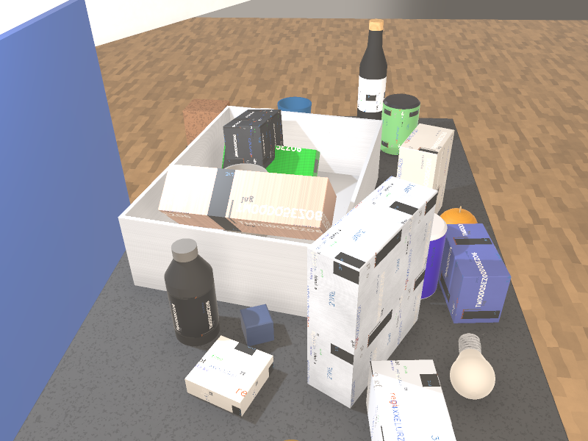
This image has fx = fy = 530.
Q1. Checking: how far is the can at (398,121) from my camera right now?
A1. roughly 105.8 centimetres

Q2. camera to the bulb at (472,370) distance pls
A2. roughly 58.6 centimetres

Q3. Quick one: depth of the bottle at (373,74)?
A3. roughly 114.6 centimetres

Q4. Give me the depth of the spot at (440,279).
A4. roughly 76.7 centimetres

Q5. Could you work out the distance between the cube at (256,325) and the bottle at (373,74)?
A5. roughly 69.0 centimetres

